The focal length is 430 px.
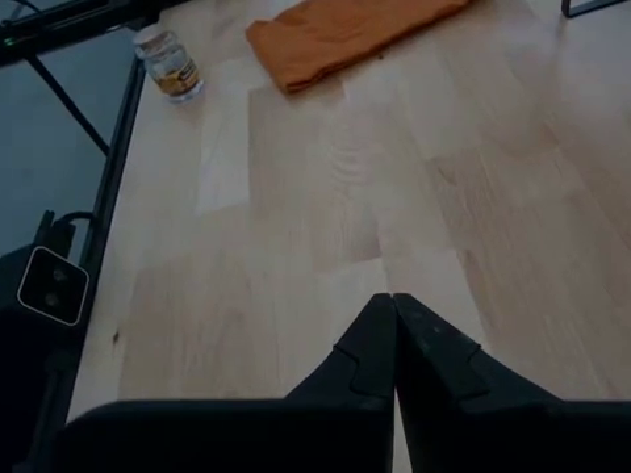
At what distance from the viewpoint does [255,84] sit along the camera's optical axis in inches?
16.02

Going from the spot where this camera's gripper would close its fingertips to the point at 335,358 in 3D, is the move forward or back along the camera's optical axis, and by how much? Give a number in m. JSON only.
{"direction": "back", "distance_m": 0.038}

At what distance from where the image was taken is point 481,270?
0.236 meters

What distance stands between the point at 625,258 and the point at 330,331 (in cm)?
16.6

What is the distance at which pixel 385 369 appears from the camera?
0.065 meters

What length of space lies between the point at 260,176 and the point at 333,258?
10.2 cm

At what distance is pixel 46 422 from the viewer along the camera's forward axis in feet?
0.874

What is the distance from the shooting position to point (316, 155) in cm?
32.8

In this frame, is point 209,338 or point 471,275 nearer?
point 471,275

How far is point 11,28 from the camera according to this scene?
2.021ft

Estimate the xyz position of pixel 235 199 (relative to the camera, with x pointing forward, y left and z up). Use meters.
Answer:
(0.328, 0.059, 0.028)

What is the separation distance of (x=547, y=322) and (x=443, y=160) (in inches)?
5.06

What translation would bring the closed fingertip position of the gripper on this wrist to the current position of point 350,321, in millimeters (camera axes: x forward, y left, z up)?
(136, 0, -29)

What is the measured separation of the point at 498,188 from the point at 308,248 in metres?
0.129

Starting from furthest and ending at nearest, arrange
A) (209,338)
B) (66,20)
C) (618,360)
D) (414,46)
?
(66,20)
(414,46)
(209,338)
(618,360)

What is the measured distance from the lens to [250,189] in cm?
32.9

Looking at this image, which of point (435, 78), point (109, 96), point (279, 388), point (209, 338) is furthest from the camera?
point (109, 96)

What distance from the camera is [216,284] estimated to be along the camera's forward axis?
11.36 inches

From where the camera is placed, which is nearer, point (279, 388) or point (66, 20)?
point (279, 388)

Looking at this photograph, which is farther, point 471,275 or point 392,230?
point 392,230

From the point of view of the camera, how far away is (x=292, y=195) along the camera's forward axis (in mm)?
312

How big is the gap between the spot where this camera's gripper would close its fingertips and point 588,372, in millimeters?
145

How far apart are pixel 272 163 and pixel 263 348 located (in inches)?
5.90

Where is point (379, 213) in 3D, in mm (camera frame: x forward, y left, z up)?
(280, -43, 15)

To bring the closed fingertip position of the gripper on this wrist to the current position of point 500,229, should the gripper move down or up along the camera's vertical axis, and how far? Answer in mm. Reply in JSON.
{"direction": "up", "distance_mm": 24}

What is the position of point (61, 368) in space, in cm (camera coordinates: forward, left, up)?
(28.6, 16.3, -8.5)

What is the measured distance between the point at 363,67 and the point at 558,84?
159 millimetres
